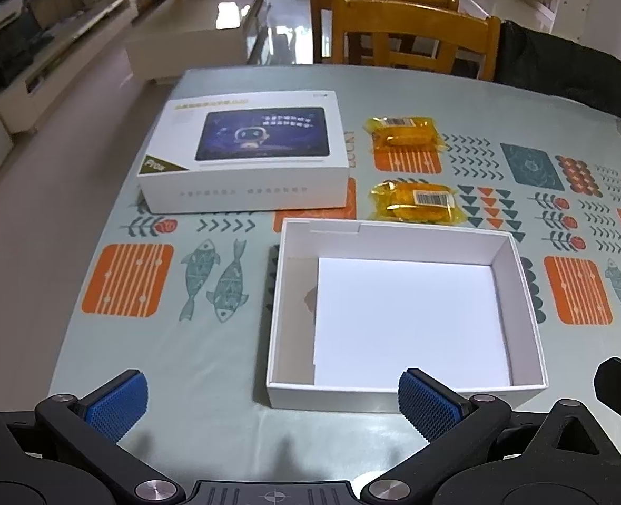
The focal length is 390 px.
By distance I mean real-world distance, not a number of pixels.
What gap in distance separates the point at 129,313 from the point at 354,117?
0.460m

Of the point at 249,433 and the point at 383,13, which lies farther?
the point at 383,13

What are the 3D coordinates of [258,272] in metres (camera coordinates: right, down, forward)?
(-0.058, 0.023, 0.438)

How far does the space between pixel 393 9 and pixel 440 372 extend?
0.813 meters

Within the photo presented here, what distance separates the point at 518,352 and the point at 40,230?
6.015 ft

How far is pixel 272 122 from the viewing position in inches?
19.50

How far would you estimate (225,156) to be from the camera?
1.480 feet

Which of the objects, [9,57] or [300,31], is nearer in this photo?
[9,57]

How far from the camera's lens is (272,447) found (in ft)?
1.056

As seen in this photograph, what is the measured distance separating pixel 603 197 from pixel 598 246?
13.6 cm

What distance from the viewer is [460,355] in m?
0.373

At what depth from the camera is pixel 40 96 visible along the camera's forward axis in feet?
6.342

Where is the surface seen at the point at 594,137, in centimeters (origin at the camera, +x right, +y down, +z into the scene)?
(61.6, -25.9, 66.0)

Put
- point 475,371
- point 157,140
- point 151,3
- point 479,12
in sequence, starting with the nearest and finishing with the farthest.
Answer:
point 475,371 → point 157,140 → point 479,12 → point 151,3

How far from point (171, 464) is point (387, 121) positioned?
525mm

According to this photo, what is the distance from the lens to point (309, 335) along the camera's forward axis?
1.264 feet

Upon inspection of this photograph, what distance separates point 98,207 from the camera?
1542 mm

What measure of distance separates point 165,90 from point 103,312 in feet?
6.943

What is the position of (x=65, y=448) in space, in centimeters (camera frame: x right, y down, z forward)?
(-5.3, 4.2, 6.6)

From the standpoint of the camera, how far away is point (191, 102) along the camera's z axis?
1.753 ft

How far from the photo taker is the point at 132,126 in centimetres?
191.0

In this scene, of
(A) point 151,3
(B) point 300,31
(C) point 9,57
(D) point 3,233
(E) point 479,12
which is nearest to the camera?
(E) point 479,12

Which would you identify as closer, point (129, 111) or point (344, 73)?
point (344, 73)
